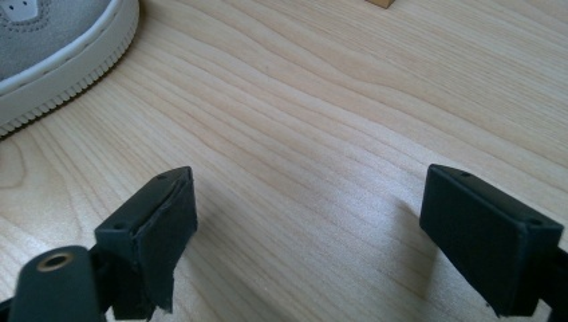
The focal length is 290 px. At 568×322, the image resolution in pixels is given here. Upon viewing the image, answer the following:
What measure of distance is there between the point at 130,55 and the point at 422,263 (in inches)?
6.10

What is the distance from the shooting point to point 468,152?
0.115 m

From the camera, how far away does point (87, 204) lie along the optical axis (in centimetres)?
10.5

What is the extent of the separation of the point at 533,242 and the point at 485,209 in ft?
0.034

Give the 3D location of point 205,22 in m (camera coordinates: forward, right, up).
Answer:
(0.154, -0.041, 0.074)

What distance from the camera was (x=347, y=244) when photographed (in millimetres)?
98

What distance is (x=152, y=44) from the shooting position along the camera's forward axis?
0.146 meters

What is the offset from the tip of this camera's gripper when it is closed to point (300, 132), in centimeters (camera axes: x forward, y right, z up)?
(0.7, -0.2, 1.8)

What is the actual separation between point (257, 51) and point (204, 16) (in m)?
0.041

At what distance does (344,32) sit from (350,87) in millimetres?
38

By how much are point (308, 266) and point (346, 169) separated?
3.9cm

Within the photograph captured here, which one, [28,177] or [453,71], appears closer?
[28,177]

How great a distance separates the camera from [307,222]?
0.101m

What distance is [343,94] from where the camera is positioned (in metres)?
0.129

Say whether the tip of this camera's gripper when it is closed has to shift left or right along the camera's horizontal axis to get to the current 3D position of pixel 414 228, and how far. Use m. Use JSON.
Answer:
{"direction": "right", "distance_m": 0.036}

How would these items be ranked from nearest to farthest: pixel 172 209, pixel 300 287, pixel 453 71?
1. pixel 172 209
2. pixel 300 287
3. pixel 453 71

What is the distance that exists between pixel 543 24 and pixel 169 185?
0.651ft

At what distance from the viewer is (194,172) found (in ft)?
0.364

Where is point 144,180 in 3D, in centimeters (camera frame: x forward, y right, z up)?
(11.0, -5.3, -0.7)

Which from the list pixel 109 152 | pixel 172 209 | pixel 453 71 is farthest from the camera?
pixel 453 71

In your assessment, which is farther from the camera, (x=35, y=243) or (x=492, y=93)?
(x=492, y=93)

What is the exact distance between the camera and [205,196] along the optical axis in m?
0.106

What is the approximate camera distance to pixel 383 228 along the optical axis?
100mm

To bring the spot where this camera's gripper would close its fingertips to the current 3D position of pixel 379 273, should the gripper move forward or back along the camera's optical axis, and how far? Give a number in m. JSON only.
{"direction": "back", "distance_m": 0.019}

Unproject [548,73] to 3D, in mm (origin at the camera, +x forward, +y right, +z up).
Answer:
(135, 124, 41)

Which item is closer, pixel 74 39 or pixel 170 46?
pixel 74 39

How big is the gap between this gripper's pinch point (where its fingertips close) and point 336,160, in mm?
14
